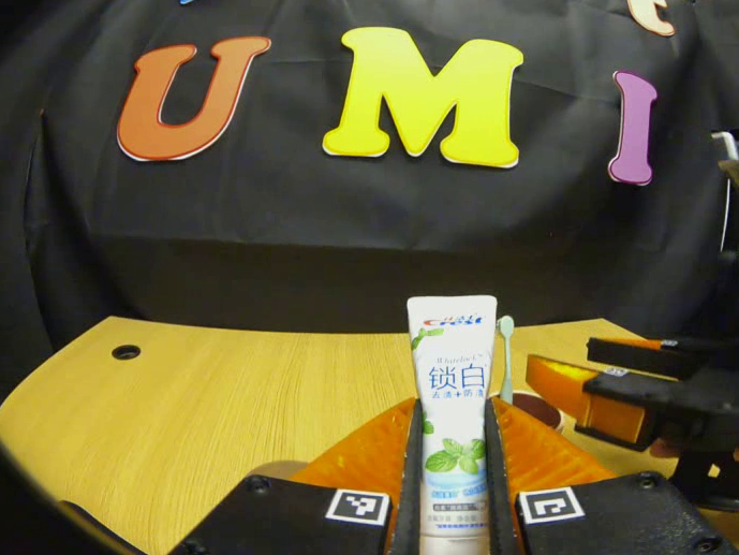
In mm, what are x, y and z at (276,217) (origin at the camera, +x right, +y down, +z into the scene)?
(-154, -106, 534)

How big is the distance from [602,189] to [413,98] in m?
0.43

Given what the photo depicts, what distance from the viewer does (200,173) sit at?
1.651ft

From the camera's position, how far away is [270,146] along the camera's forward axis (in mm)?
511

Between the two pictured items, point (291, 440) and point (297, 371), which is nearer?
point (291, 440)

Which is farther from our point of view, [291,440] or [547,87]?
[547,87]

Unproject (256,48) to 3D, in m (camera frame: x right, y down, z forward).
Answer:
(-0.238, -0.451, 0.468)

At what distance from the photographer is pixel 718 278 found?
50.8 cm

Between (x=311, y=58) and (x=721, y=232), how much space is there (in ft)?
3.36

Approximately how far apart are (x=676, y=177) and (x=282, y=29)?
933mm

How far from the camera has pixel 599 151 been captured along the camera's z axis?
0.54 m

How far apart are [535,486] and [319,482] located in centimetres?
6.1

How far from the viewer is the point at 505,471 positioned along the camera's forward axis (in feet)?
0.26

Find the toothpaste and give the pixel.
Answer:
(452, 405)

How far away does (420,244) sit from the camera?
0.57 m

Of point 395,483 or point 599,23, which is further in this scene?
point 599,23

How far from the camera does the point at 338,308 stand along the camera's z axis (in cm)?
58.5

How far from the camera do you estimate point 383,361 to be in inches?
19.71
